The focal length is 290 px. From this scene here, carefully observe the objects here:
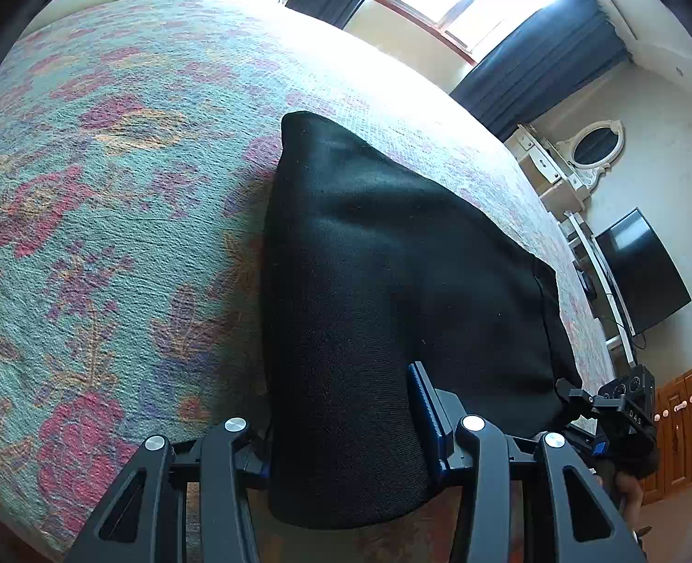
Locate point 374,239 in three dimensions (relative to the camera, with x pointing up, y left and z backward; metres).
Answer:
(0.023, -0.015, -0.155)

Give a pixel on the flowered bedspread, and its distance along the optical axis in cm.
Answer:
[122,211], 11.4 cm

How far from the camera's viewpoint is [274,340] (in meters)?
0.099

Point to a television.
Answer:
(640,271)

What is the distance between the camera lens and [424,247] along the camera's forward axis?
0.179 meters

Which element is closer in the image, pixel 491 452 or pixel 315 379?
pixel 491 452

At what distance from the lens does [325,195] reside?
154 millimetres

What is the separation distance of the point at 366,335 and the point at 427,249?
93 millimetres

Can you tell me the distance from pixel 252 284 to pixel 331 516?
110mm

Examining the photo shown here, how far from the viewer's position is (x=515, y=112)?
227.1 cm

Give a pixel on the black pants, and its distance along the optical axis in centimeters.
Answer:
[390, 276], 14.5 centimeters

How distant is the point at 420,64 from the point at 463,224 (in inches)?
119.94

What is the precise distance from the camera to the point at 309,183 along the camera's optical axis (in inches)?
6.00

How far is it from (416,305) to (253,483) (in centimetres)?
11.7

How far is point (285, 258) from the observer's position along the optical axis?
12.0 centimetres

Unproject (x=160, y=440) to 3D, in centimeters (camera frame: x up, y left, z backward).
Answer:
(-4.4, 5.4, -6.0)

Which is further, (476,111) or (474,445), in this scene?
(476,111)

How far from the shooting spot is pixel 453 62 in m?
2.156

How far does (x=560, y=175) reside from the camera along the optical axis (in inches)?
66.38

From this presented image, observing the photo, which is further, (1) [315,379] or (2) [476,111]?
(2) [476,111]
